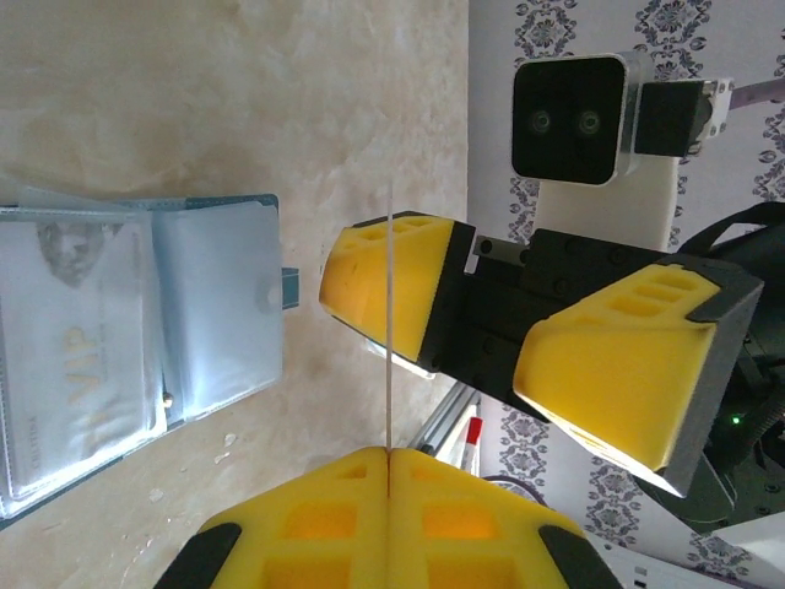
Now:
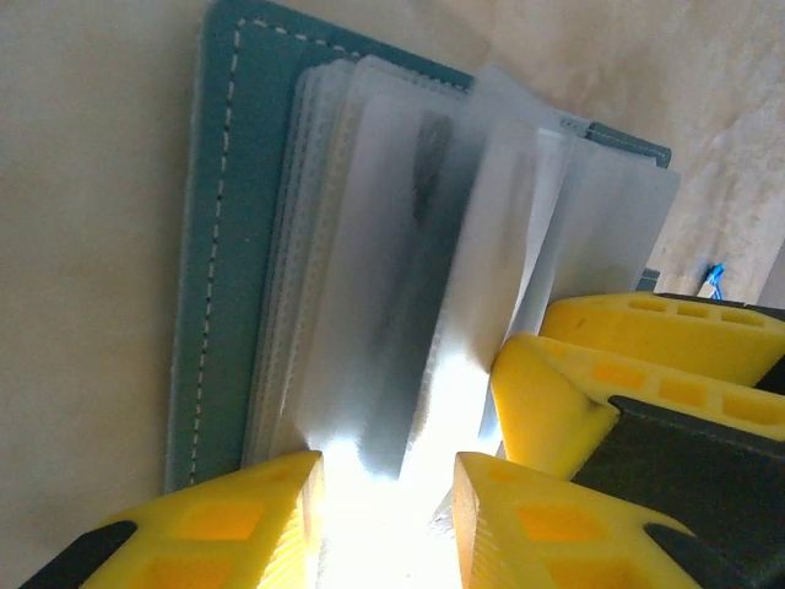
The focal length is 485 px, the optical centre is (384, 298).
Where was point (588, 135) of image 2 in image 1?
[187, 206]
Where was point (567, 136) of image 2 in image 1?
[150, 216]
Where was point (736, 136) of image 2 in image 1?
[354, 166]
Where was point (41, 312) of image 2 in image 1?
out of view
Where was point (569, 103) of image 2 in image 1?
[169, 190]
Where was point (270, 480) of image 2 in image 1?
on the gripper
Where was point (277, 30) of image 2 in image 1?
out of view
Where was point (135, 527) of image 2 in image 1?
on the gripper
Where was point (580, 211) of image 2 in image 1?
[187, 251]
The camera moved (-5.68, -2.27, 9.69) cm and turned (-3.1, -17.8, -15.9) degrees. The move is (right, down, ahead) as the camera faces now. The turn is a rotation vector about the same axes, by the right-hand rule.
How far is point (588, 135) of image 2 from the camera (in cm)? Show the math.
Match in image 1: (187, 206)
Lens distortion: small
Without the rotation = (187, 206) rotated by (3.1, 17.8, 15.9) degrees = (378, 157)
Parallax in x = 378 - 588 = -210 px
Pixels from centre = 378 - 384 = -6 px
Depth = (focal length * move right - pixels from centre * move ahead) / parallax = (485 * (-5.68) - (-6) * 9.69) / (-210) = (-2754.8 - (-58.14)) / (-210) = -2696.66 / (-210) = 12.8 cm
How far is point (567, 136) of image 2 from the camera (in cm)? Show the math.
Match in image 1: (150, 216)
Lens distortion: small
Without the rotation = (150, 216) rotated by (3.1, 17.8, 15.9) degrees = (344, 160)
Parallax in x = 344 - 567 = -223 px
Pixels from centre = 344 - 384 = -40 px
Depth = (focal length * move right - pixels from centre * move ahead) / parallax = (485 * (-5.68) - (-40) * 9.69) / (-223) = (-2754.8 - (-387.6)) / (-223) = -2367.2 / (-223) = 10.6 cm
